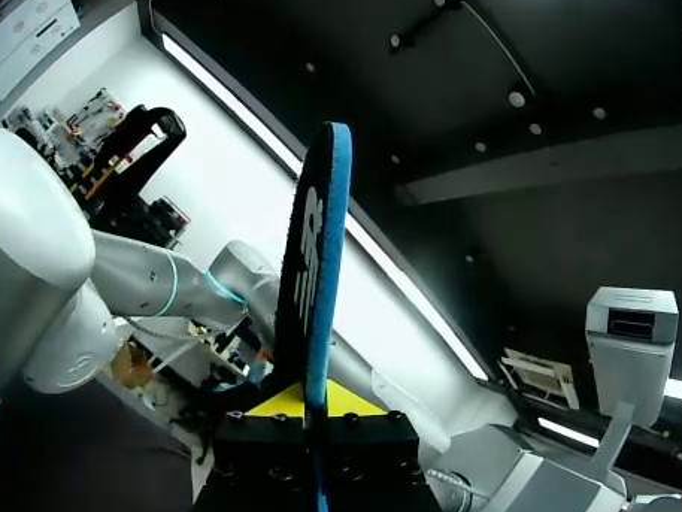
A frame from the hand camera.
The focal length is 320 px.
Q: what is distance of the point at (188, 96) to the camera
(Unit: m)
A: 2.81
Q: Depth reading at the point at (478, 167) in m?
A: 2.12
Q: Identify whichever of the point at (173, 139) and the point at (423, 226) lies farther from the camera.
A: point at (423, 226)
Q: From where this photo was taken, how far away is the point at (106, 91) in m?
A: 2.38
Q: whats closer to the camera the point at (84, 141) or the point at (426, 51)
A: point at (426, 51)
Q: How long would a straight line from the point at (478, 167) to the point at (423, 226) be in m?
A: 1.42
